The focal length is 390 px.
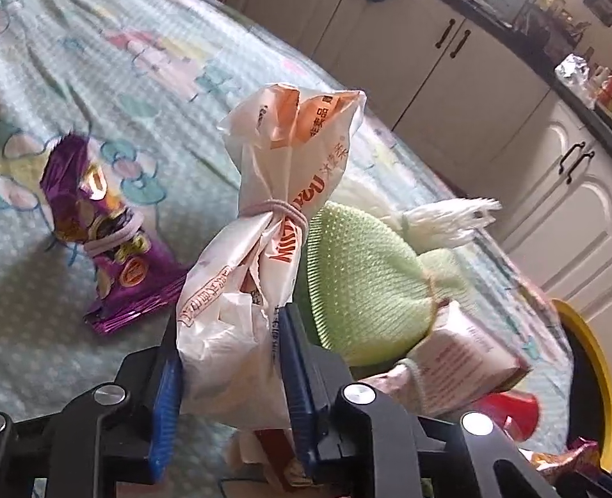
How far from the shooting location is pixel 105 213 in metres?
0.13

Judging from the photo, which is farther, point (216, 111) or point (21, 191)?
point (216, 111)

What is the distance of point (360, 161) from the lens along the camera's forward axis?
31.6cm

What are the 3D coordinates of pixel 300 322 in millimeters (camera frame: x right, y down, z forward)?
(-1, 21, 110)

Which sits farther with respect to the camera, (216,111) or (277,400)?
(216,111)

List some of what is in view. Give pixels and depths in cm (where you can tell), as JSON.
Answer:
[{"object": "green mesh pouch", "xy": [363, 282]}, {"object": "small carton", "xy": [465, 359], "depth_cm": 15.6}, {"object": "white plastic bag", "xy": [260, 282], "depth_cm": 12.7}, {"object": "purple snack packet", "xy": [114, 243], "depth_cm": 13.5}]

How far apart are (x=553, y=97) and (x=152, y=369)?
60.86 inches

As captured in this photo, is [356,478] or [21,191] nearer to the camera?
[356,478]

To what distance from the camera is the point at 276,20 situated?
1.31 meters

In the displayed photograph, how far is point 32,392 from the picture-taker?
0.11 m

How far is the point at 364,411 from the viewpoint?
0.246 ft

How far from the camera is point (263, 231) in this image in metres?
0.14

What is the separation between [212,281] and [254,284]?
1.4 centimetres

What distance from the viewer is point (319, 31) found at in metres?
1.30

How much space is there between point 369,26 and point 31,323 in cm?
142.9

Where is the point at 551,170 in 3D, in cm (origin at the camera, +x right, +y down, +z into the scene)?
(78.3, -22.5, 104.6)

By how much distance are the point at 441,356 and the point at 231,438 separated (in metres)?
0.09

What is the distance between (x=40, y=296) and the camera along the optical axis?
13.5 centimetres
